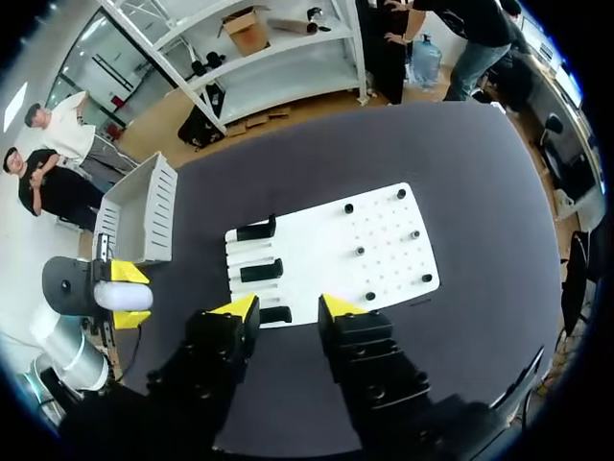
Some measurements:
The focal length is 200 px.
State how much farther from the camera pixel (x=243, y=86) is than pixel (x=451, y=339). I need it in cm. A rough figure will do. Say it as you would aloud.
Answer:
One hundred twenty-three centimetres.
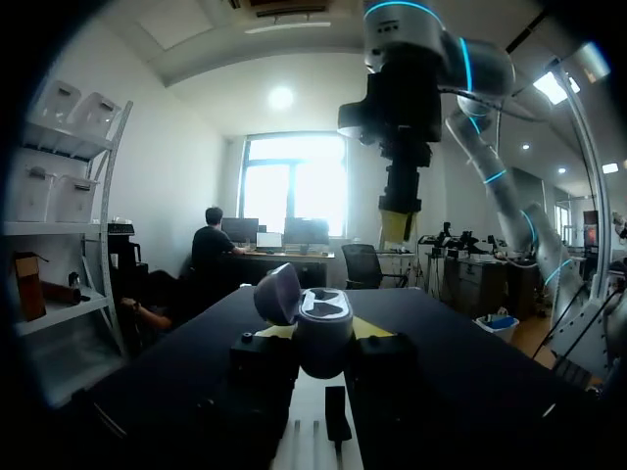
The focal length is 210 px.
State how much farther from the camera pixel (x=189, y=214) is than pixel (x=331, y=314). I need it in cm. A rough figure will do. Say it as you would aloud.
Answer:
Two hundred sixteen centimetres.
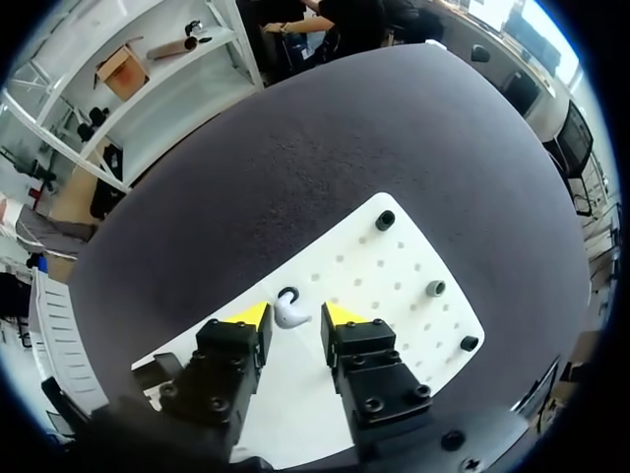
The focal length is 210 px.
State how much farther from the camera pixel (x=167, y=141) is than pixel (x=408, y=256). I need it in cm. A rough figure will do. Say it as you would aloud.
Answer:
Eighty-eight centimetres.
